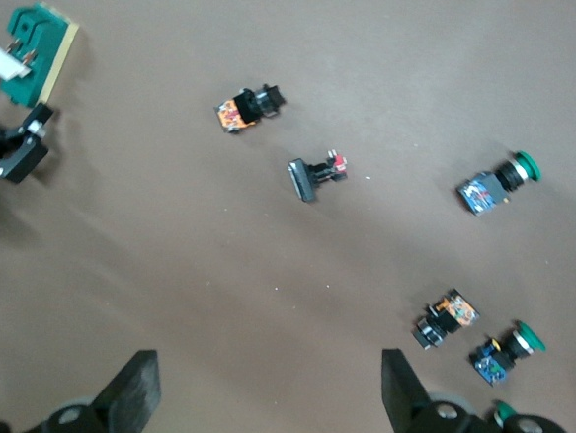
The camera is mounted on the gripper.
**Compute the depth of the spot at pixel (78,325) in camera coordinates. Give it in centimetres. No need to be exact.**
57

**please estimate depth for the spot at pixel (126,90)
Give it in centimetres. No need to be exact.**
49

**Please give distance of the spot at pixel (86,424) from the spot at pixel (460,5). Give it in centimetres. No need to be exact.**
48

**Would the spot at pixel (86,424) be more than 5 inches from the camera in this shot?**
no

